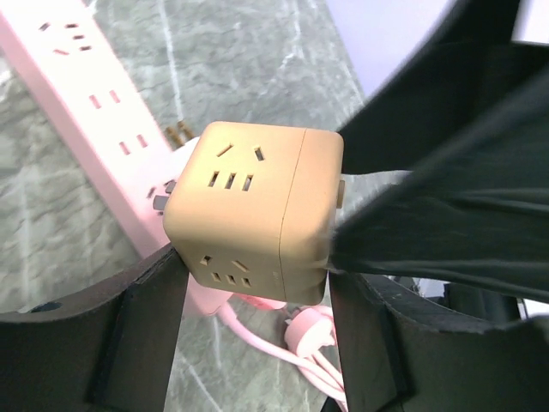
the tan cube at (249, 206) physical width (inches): 2
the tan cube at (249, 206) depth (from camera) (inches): 4
